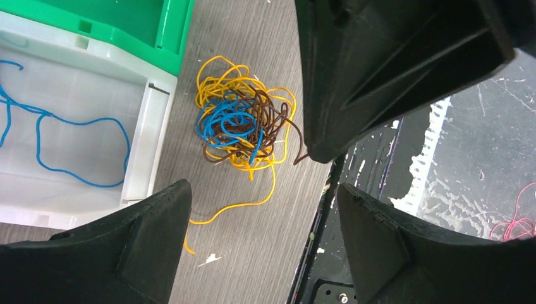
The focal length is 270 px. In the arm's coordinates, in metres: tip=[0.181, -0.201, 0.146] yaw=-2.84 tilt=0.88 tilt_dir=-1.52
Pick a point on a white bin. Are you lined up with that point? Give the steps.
White bin: pixel (145, 126)
Spot straight below the gripper: (227, 167)
Error right in the picture ≈ -0.072 m
Error up in the picture ≈ 0.036 m
Picture right, in the arm's axes = (cos(yaw), sin(yaw)) = (cos(-2.84), sin(-2.84)) = (-0.955, -0.297)
Picture up, in the arm's axes = (-sin(yaw), cos(yaw)) = (0.297, -0.955)
Move = error right * picture right + error up * picture up = -0.072 * (-0.955, -0.297) + 0.036 * (0.297, -0.955) = (0.079, -0.013) m
Goal = tip + move = (0.181, -0.201) + (0.079, -0.013) = (0.260, -0.214) m
Length of the move = sqrt(0.079^2 + (-0.013)^2) = 0.080 m
Lined up (within 0.02 m)? 0.080 >= 0.02, so no
